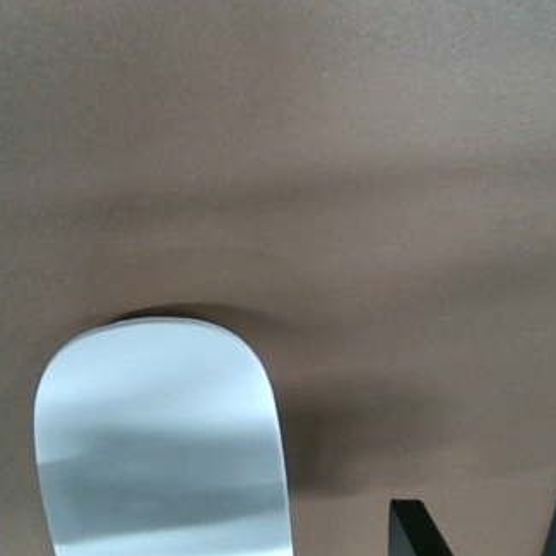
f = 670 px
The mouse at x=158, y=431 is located 25mm from the end effector's fingertips.
